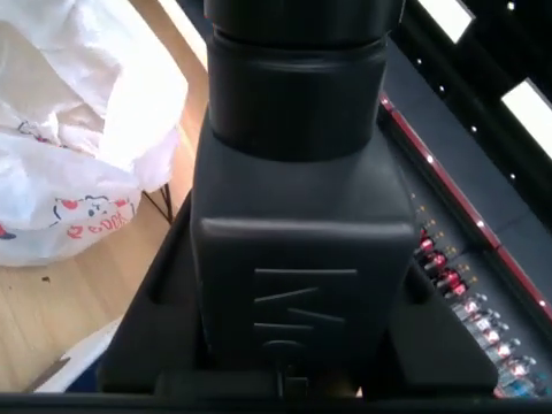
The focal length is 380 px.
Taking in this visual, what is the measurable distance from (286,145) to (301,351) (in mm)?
38

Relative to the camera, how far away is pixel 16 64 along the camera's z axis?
0.358 metres

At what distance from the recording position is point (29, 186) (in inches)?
7.88

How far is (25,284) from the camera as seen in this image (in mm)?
225

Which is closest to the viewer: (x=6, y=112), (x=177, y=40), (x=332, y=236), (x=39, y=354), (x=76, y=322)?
(x=332, y=236)

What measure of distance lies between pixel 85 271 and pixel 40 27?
0.266m

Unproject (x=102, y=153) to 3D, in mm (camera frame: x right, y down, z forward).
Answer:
(-164, -50, 346)

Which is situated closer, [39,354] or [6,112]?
[39,354]

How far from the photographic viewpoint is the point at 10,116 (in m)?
0.315

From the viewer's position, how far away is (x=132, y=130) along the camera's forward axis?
353 millimetres

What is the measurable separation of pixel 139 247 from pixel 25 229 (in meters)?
0.180

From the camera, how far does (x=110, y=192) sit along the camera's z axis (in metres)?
0.254

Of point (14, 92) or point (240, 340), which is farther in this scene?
point (14, 92)

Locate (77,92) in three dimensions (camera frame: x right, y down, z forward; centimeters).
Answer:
(-22.0, -12.6, 40.2)

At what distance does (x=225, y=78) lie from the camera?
0.196ft

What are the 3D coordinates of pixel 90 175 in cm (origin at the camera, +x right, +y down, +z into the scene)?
(-11.9, -2.0, 23.4)

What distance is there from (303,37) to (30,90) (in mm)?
408

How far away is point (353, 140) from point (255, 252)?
0.026m

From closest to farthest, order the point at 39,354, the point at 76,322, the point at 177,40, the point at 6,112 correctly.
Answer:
the point at 39,354 < the point at 76,322 < the point at 6,112 < the point at 177,40

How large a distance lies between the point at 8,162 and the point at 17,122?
0.162 m

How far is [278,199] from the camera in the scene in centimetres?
5.6

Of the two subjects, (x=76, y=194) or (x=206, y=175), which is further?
(x=76, y=194)

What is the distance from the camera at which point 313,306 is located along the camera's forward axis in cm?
6.3
